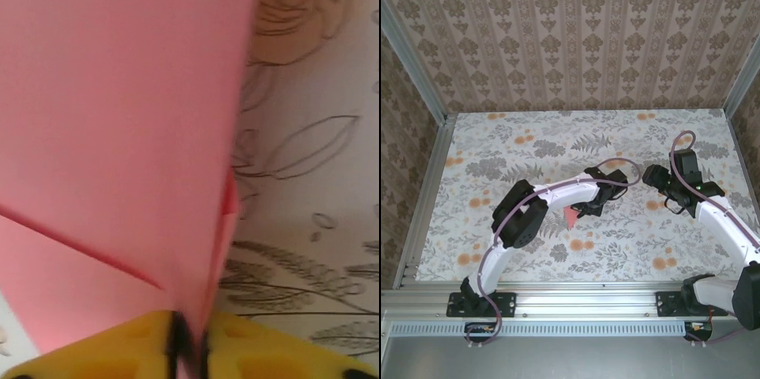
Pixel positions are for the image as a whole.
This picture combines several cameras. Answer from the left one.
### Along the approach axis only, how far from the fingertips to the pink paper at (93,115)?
around 2.6 centimetres

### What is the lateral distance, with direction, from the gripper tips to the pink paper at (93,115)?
2.3 centimetres to the left

